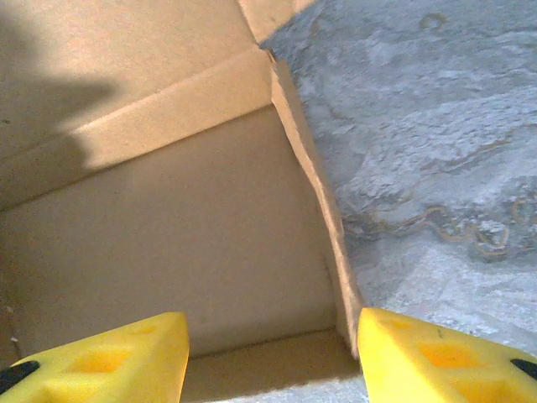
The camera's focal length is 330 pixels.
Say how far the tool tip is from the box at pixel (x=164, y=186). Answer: 17.4cm.
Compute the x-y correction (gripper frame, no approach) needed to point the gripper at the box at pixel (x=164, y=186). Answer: 7.8cm left; 2.1cm down.
